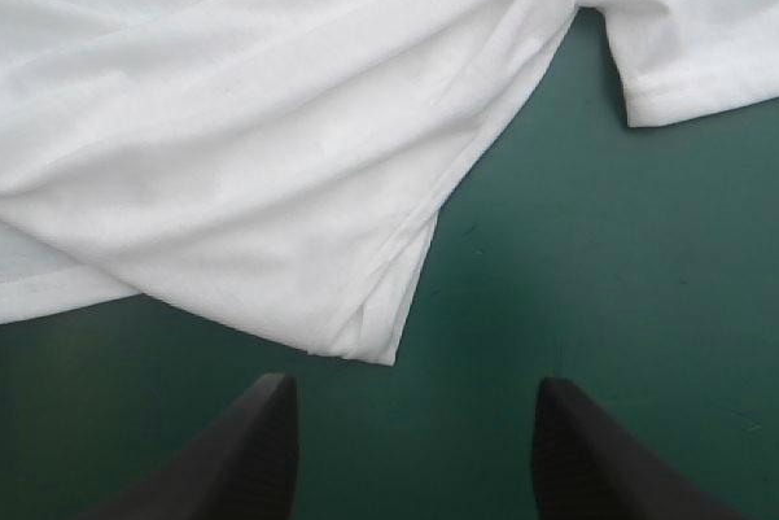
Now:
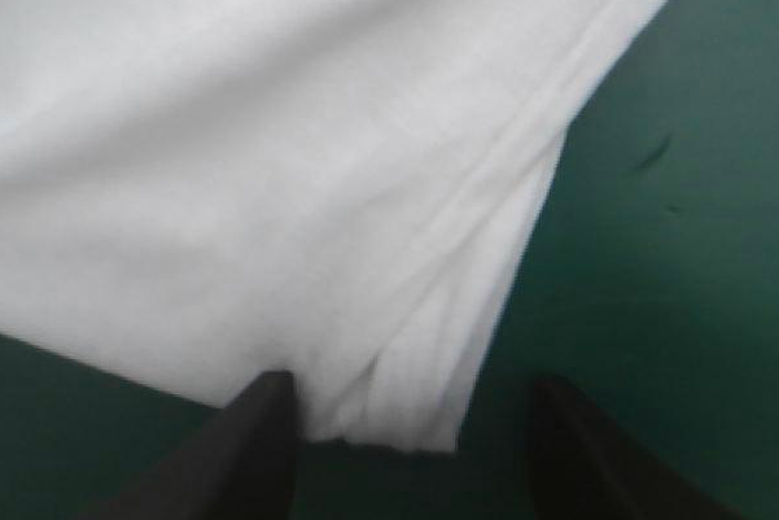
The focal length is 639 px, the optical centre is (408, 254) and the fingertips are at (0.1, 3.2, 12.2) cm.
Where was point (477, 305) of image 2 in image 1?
[404, 285]
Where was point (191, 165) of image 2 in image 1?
[284, 224]
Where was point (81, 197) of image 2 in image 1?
[235, 237]
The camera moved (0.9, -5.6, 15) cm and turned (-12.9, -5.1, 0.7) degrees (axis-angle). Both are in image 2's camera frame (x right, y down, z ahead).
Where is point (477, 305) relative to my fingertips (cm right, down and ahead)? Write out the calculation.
In image 1: (404, 285)
Lens distortion: small
Without the rotation = (404, 285) rotated by (12.9, 5.1, -0.7) degrees = (461, 139)
Parallax in y = 139 - 305 = -166 px
Pixels from centre = 139 - 254 = -115 px
Depth = (focal length * move down - pixels from centre * move ahead) / parallax = (639 * (-5.6) - (-115) * 15) / (-166) = (-3578.4 - (-1725)) / (-166) = -1853.4 / (-166) = 11.2 cm
Right of the camera = (x - centre x) * depth / focal length = (477 - 408) * 11.2 / 639 = 1.2 cm
Down from the camera = (y - centre y) * depth / focal length = (305 - 254) * 11.2 / 639 = 0.9 cm
From the fingertips = (right, down, depth) - fingertips = (1.2, 0.9, 11.2) - (0.1, 3.2, 12.2) = (1.1, -2.3, -1.0) cm
Would the fingertips close on that exact spot? no
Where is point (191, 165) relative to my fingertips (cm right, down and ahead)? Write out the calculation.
In image 1: (284, 224)
Lens distortion: small
Without the rotation = (284, 224) rotated by (12.9, 5.1, -0.7) degrees = (338, 78)
Parallax in x = 338 - 191 = 147 px
Pixels from centre = 338 - 408 = -70 px
Depth = (focal length * move right - pixels from centre * move ahead) / parallax = (639 * 0.9 - (-70) * 15) / 147 = (575.1 - (-1050)) / 147 = 1625.1 / 147 = 11.1 cm
Right of the camera = (x - centre x) * depth / focal length = (191 - 408) * 11.1 / 639 = -3.8 cm
Down from the camera = (y - centre y) * depth / focal length = (165 - 254) * 11.1 / 639 = -1.5 cm
From the fingertips = (right, down, depth) - fingertips = (-3.8, -1.5, 11.1) - (0.1, 3.2, 12.2) = (-3.9, -4.7, -1.1) cm
Would the fingertips close on that exact spot? no
